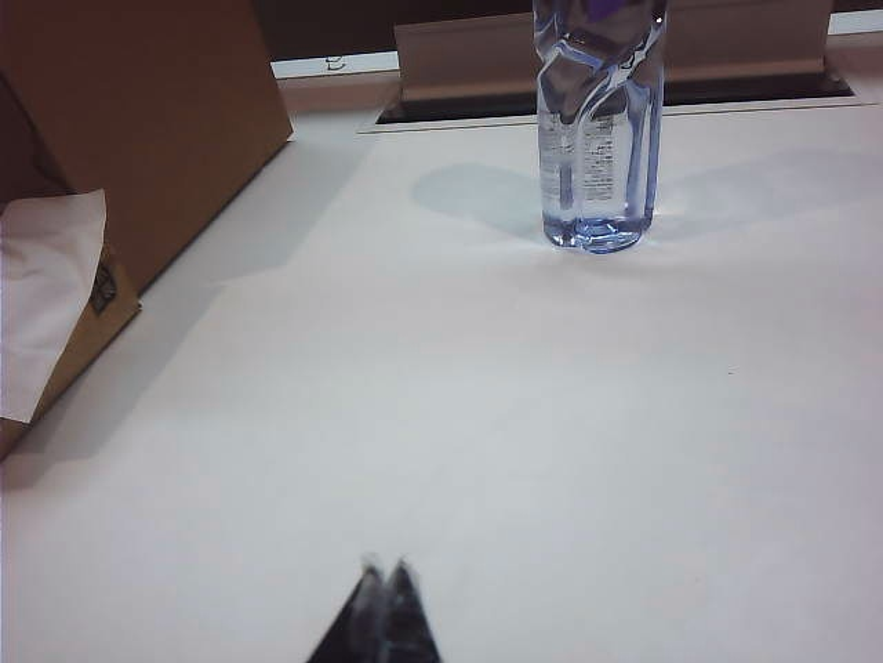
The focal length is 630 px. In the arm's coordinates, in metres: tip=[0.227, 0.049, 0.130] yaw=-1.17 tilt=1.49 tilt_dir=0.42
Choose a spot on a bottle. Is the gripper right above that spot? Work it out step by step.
Bottle: at (596, 125)
Where the gripper would land: below the image
Gap right in the image ≈ 0.072 m
Gap up in the image ≈ 0.252 m
Image right, in the arm's axes = (cos(yaw), sin(yaw)) = (cos(-1.17), sin(-1.17)) = (0.390, -0.921)
Image up, in the arm's axes = (-sin(yaw), cos(yaw)) = (0.921, 0.390)
Move = gap right × image right + gap up × image up = 0.072 × (0.390, -0.921) + 0.252 × (0.921, 0.390) = (0.260, 0.032) m
Goal = tip + move = (0.227, 0.049) + (0.260, 0.032) = (0.487, 0.081) m
Distance to move = √(0.260² + 0.032²) = 0.262 m
Lined up (within 0.02 m)? 0.262 ≥ 0.02, so no
